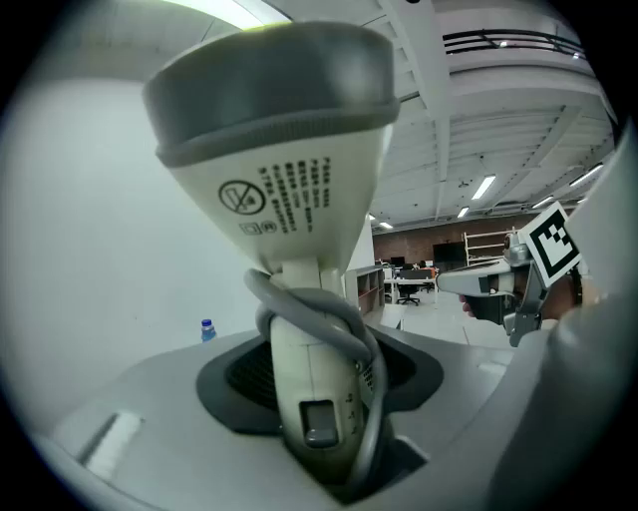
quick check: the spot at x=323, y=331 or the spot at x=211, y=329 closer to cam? the spot at x=323, y=331
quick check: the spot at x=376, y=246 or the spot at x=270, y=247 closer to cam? the spot at x=270, y=247
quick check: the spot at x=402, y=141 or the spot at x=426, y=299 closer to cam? the spot at x=402, y=141
